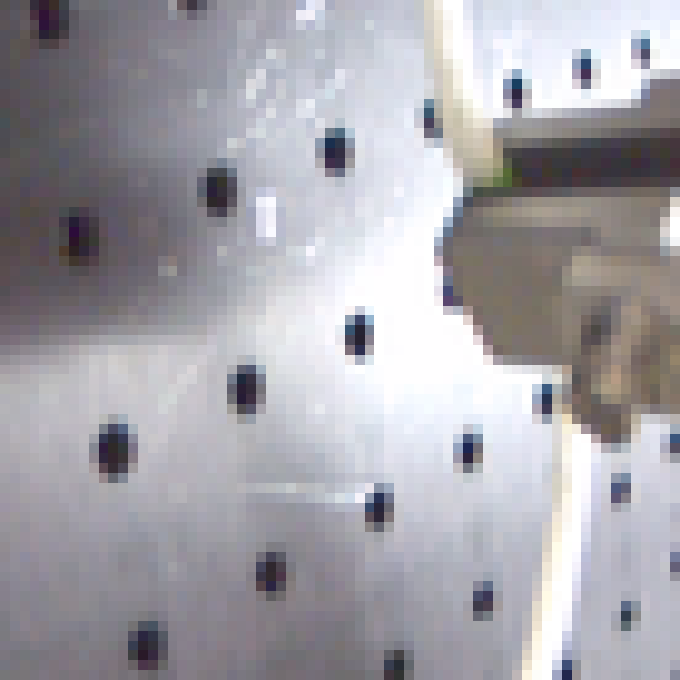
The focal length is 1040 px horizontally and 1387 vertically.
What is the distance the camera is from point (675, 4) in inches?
9.45

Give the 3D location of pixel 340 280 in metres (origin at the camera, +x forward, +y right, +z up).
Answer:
(0.175, 0.000, 0.007)

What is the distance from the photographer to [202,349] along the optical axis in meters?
0.16

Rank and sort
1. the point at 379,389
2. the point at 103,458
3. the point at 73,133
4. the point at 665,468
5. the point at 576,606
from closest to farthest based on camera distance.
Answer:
the point at 73,133 < the point at 103,458 < the point at 379,389 < the point at 576,606 < the point at 665,468

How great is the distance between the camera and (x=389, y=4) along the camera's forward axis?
7.03 inches

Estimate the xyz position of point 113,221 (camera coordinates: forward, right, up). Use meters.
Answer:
(0.147, -0.033, 0.013)

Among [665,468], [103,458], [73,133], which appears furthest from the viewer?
[665,468]

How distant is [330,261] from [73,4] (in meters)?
0.06

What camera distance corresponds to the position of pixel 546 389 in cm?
21.7

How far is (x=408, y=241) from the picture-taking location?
7.26 inches

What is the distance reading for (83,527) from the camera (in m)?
0.15

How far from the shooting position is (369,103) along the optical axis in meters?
0.18

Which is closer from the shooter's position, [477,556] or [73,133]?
[73,133]

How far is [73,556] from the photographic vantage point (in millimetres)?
145

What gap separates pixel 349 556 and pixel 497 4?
8.5 centimetres

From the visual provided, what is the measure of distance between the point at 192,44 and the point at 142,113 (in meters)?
0.01

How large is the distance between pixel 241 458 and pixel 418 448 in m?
0.04

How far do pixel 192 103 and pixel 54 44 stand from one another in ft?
0.07

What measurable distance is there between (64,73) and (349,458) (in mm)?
70

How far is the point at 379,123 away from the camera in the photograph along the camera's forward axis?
0.18 meters

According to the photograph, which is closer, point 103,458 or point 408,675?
point 103,458

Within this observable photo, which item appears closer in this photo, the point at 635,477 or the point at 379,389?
the point at 379,389

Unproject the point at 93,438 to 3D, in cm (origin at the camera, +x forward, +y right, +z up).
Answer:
(14.7, -3.5, -1.1)
